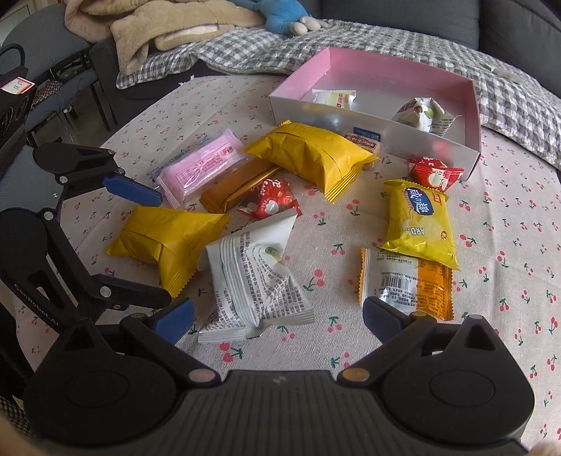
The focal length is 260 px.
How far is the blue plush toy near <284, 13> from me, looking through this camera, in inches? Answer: The blue plush toy near <284, 13> lies at roughly 22.3 in from the camera.
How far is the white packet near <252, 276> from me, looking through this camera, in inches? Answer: The white packet near <252, 276> lies at roughly 6.0 in from the camera.
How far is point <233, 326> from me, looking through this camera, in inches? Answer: Point <233, 326> lies at roughly 5.8 in from the camera.
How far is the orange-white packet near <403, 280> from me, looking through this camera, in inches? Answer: The orange-white packet near <403, 280> lies at roughly 6.4 in from the camera.
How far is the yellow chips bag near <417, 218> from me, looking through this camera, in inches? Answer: The yellow chips bag near <417, 218> lies at roughly 7.0 in from the camera.
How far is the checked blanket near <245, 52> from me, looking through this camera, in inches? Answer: The checked blanket near <245, 52> lies at roughly 19.7 in from the camera.
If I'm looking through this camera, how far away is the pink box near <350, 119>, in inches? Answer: In camera coordinates, the pink box near <350, 119> has a depth of 10.0 in.
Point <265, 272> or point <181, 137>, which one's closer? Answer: In this photo, of point <181, 137> and point <265, 272>, the one closer to the camera is point <265, 272>.
